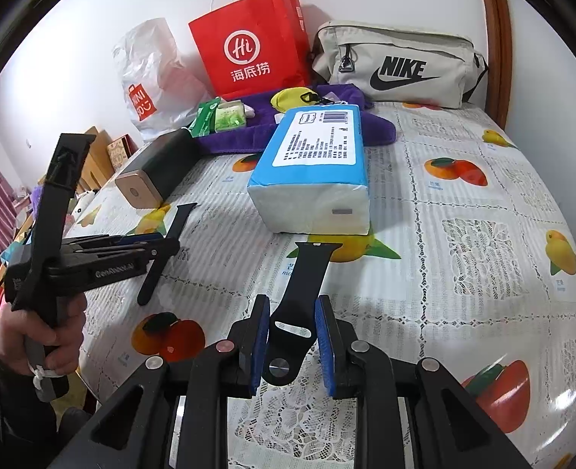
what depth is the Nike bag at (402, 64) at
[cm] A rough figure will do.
approximately 31 cm
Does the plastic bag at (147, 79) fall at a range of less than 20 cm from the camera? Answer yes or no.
no
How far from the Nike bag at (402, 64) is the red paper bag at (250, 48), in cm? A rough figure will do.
approximately 31 cm
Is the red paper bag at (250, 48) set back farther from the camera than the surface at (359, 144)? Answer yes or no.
yes
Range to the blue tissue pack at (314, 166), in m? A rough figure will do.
approximately 0.16 m
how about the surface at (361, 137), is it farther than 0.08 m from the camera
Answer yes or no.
yes
